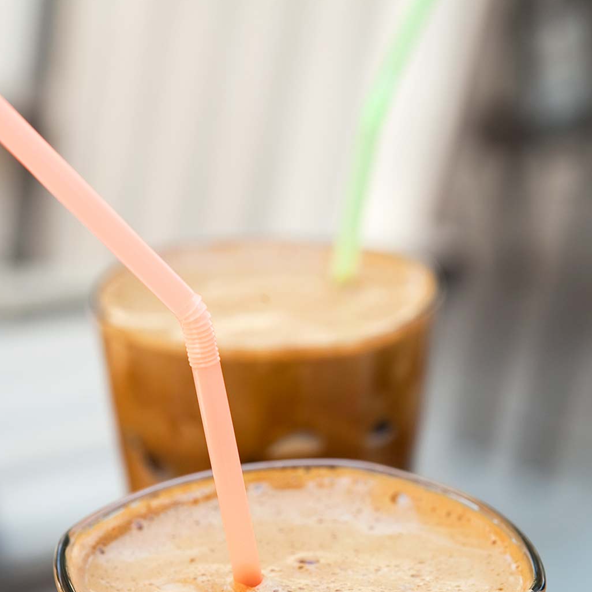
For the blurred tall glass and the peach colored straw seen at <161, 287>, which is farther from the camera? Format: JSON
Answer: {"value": "blurred tall glass"}
